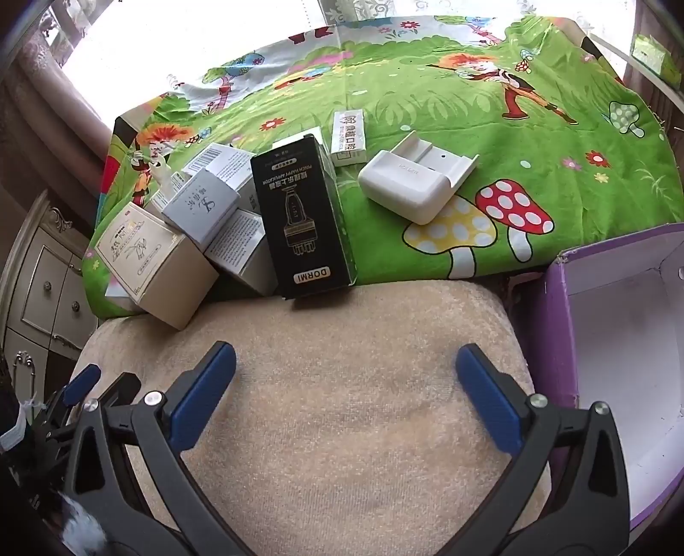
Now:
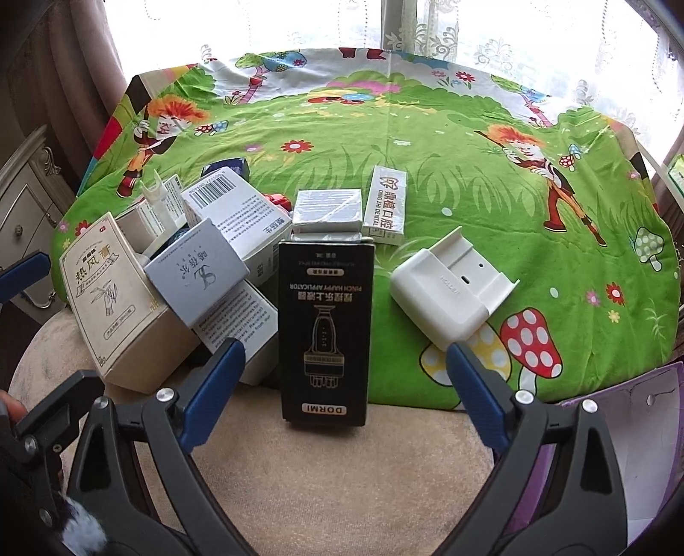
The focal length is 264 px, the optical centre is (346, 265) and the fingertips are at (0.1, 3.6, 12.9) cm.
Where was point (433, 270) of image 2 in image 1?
[391, 162]
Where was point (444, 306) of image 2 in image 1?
[406, 183]
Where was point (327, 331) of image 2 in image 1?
[295, 204]
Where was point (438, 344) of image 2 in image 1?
[413, 218]
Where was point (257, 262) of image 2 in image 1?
[248, 194]
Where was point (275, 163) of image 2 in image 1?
[256, 141]
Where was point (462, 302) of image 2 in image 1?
[422, 177]
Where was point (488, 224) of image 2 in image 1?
[446, 127]
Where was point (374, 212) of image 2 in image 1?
[339, 142]
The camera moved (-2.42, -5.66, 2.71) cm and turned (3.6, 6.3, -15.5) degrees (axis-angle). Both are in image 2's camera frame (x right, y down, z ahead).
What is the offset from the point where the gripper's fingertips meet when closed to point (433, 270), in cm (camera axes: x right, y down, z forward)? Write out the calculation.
In image 1: (391, 162)
Lens distortion: too large to triangulate
Depth ≈ 15.6 cm
Right of the camera ≈ 5.3 cm
Down from the camera ≈ 0.3 cm
Offset = (right, down, depth) - fingertips = (5.3, 0.3, 15.6) - (0.1, 3.6, 12.9) = (5.2, -3.3, 2.7) cm
Between the fingers? no
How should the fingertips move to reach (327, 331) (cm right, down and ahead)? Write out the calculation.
In image 1: (295, 204)
Lens distortion: small
Without the rotation = (295, 204) rotated by (-3.6, -6.3, 15.5) degrees = (282, 204)
Disparity in y = 204 - 331 = -127 px
Pixels from centre = 204 - 265 = -61 px
Depth = (focal length · move down - pixels from centre · move ahead) / disparity = (264 · (-5.66) - (-61) · 2.71) / (-127) = (-1494.24 - (-165.31)) / (-127) = -1328.93 / (-127) = 10.5 cm
Right of the camera = (x - centre x) · depth / focal length = (327 - 346) · 10.5 / 264 = -0.8 cm
Down from the camera = (y - centre y) · depth / focal length = (331 - 265) · 10.5 / 264 = 2.6 cm
Offset = (right, down, depth) - fingertips = (-0.8, 2.6, 10.5) - (0.1, 3.6, 12.9) = (-0.9, -1.0, -2.4) cm
Between the fingers? maybe
